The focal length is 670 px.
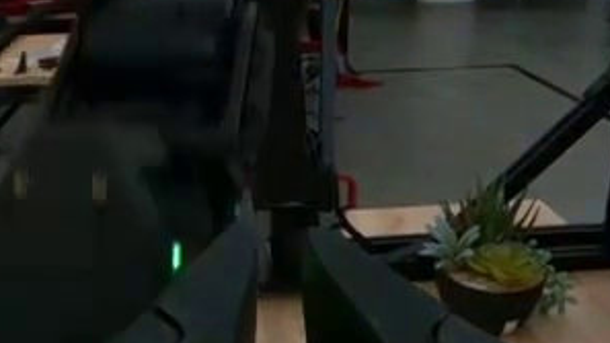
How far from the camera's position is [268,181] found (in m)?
0.650

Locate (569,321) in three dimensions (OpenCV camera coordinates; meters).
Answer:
(0.260, 0.148, 0.698)

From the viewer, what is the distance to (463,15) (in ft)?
20.380

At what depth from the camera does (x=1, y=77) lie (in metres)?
2.033

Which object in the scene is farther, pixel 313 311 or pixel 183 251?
pixel 183 251

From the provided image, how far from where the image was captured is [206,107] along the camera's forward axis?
240 mm

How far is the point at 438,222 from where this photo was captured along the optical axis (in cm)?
69.2

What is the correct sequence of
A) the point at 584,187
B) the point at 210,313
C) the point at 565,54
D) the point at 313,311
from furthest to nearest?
the point at 565,54
the point at 584,187
the point at 313,311
the point at 210,313

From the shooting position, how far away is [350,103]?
171.91 inches

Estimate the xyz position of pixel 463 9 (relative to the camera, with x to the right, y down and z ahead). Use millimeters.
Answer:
(1447, -1517, 6337)

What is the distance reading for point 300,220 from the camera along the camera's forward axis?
71.1cm

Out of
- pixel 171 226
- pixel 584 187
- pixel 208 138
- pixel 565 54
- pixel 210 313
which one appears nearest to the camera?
pixel 210 313

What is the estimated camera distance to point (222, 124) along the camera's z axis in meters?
0.237

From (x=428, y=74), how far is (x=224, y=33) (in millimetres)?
4983

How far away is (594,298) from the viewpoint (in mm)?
734

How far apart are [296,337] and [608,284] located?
35.2 cm

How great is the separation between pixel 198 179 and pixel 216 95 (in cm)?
3.5

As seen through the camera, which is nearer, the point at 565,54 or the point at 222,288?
the point at 222,288

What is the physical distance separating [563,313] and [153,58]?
0.591 metres

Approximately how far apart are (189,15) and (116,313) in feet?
0.393

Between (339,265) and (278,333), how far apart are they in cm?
59.6

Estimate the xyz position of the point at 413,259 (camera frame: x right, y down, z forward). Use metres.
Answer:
(0.115, 0.095, 0.744)

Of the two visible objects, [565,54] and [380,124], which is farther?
[565,54]
